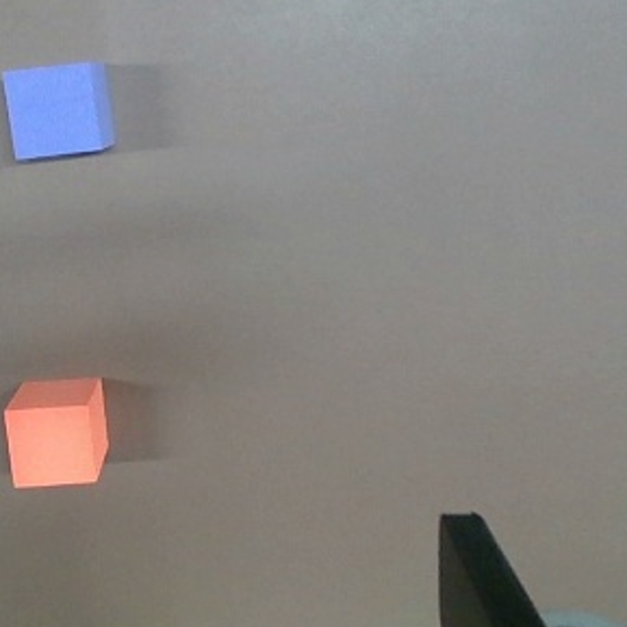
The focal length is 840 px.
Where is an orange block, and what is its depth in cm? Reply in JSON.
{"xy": [57, 426], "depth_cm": 60.8}
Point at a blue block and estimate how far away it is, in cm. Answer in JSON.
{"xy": [57, 103], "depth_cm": 56.6}
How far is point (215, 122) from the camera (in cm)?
62.7
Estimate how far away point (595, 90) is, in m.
0.620
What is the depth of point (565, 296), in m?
0.649
